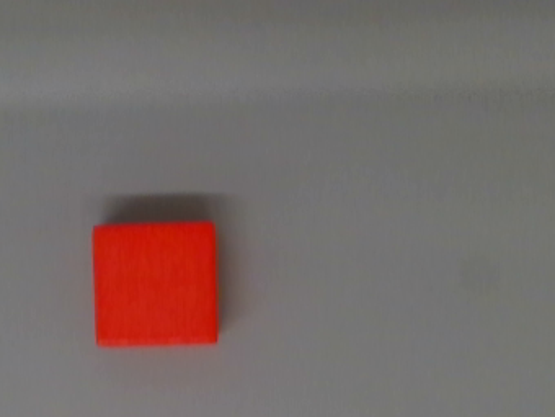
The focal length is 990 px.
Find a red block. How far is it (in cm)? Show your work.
Pixel: (155, 285)
Endpoints: (94, 285), (219, 281)
Span in pixels = √((219 − 94)² + (285 − 281)²) = 125 px
True span ≈ 4.6 cm
Depth = focal length × true span ÷ span in pixels = 990 × 4.6 ÷ 125 = 36.4 cm
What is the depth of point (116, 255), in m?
0.36
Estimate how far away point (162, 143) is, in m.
0.38
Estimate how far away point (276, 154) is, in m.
0.38
